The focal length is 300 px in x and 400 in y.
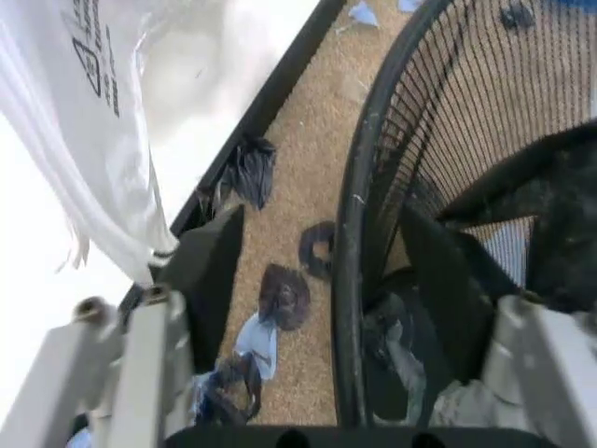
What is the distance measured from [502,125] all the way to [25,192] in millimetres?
538

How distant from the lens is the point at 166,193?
298 mm

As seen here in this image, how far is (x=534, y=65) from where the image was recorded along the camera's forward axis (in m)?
0.476

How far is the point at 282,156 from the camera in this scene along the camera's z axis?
403 mm

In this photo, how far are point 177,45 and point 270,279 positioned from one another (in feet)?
0.657

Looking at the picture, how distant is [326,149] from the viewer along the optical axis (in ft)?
1.345

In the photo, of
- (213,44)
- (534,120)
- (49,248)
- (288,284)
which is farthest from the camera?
(534,120)

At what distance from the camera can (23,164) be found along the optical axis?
176mm

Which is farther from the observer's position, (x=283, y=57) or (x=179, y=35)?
(x=283, y=57)

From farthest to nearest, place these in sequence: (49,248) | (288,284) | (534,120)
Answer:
1. (534,120)
2. (288,284)
3. (49,248)

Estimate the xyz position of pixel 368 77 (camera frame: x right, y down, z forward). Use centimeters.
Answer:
(10.9, -16.7, 45.4)

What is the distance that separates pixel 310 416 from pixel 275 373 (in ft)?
0.157

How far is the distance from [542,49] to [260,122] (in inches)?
18.51

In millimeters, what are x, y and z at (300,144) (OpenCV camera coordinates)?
(6, -83, 411)

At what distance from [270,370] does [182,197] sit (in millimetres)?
166

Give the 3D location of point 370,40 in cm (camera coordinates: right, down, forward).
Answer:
(11.8, -21.9, 47.6)

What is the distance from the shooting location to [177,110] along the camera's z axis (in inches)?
10.45

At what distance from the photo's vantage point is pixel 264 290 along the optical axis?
0.345 metres

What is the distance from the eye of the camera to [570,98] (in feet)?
1.499

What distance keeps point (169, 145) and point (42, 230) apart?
0.108 metres

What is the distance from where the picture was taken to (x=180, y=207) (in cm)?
32.1

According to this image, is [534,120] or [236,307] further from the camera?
[534,120]
